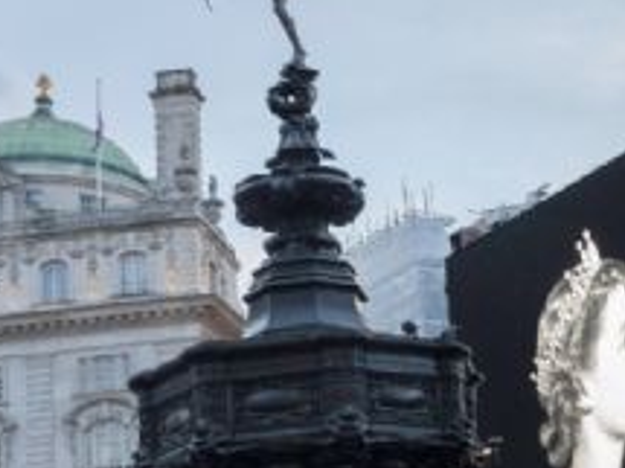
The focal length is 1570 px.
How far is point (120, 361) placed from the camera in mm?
55274

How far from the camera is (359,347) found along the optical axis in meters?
11.4

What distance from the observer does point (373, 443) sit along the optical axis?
11.1 meters

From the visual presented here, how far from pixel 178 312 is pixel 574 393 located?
1502cm

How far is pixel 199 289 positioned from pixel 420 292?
1349 cm

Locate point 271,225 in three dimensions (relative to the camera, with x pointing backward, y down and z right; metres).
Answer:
(-12.68, -0.07, -0.32)

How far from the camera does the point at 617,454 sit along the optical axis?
4456cm

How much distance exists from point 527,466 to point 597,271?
7.13 m

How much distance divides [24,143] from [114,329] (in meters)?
12.5

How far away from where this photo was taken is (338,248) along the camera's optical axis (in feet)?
41.7

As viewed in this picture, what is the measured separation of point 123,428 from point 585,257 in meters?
17.7

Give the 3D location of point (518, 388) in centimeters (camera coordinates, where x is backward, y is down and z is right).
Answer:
(-4935, 489, 654)

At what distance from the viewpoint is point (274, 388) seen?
11.4 m

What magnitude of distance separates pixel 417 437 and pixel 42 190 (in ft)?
174

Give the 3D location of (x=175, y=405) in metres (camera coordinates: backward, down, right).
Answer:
(-11.86, 1.28, -1.01)

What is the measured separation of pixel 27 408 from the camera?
5528cm

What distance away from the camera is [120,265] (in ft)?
185

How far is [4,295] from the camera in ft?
187
